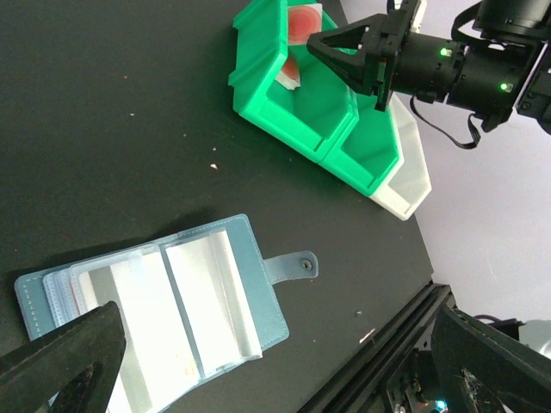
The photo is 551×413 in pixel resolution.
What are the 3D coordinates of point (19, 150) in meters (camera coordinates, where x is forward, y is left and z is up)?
(0.193, 0.148, 0.034)

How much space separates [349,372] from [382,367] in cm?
6.4

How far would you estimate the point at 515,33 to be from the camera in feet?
0.895

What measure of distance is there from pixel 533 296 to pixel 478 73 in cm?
53.7

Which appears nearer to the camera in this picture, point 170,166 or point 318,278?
point 170,166

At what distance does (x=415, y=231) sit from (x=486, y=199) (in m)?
0.158

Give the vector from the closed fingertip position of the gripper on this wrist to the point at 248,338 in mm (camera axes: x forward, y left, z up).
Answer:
(137, 20, -56)

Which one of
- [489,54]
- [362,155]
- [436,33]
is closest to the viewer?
[489,54]

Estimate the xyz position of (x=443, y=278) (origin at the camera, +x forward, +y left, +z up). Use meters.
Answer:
(0.723, -0.359, -0.148)

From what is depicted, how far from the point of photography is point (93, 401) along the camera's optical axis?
8.1 cm

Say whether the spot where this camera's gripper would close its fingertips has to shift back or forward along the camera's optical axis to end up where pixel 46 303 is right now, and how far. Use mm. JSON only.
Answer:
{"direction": "forward", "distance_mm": 79}

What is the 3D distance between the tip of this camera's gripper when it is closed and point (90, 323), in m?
0.048

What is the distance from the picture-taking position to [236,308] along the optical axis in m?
0.234

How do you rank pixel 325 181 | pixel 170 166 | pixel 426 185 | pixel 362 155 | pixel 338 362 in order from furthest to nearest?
1. pixel 426 185
2. pixel 362 155
3. pixel 325 181
4. pixel 338 362
5. pixel 170 166

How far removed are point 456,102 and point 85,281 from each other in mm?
334

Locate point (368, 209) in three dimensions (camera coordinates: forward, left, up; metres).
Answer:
(0.526, -0.143, 0.000)

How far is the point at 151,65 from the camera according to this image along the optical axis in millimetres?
284

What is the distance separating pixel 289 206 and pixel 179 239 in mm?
159

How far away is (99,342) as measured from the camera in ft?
0.272

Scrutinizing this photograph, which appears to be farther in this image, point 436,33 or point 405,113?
point 436,33

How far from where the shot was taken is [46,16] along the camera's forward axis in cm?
22.7

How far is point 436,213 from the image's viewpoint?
720 mm

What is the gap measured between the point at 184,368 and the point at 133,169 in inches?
5.55

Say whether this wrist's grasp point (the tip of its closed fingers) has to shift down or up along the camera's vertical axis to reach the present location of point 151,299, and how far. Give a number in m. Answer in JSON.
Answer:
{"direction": "down", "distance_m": 0.023}

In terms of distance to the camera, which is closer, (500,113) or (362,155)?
(500,113)

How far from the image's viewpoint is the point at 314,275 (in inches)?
10.20

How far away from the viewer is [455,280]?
2.328ft
